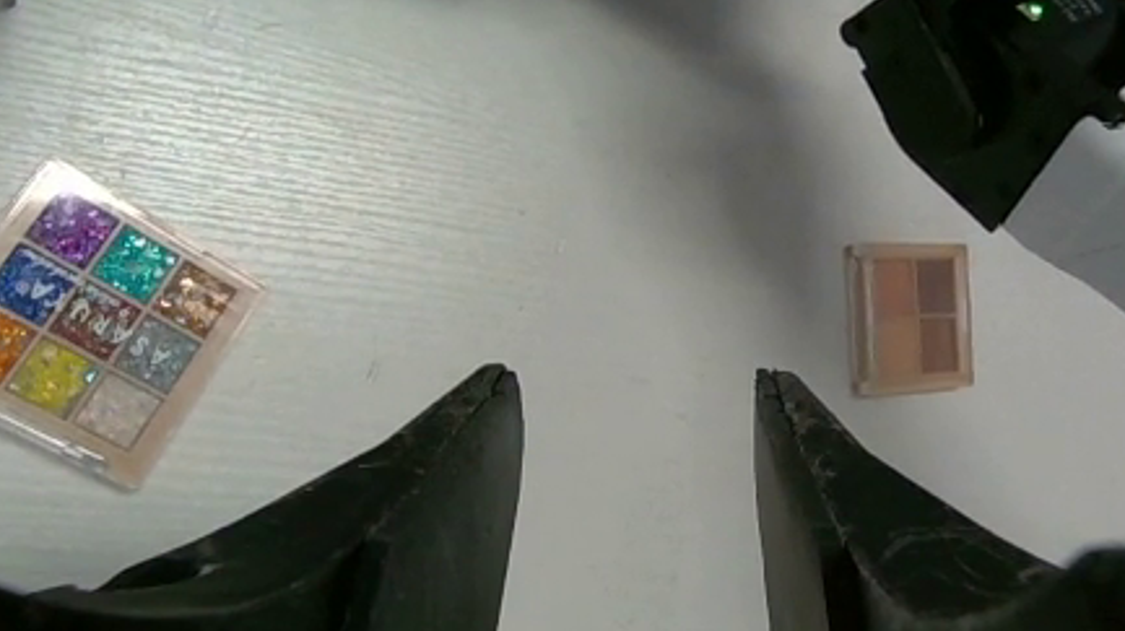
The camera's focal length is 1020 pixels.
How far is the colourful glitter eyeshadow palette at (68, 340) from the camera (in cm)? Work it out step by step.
Actual size: about 7.0 cm
Edge pixels: (12, 432), (144, 218)
Size in pixels = sqrt((144 - 12)^2 + (432 - 218)^2) = 251 px
Depth = focal length * actual size / size in pixels = 1020 * 7.0 / 251 = 28.4 cm
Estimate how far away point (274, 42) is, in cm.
33.0
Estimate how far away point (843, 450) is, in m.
0.108
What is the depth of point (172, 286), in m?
0.307
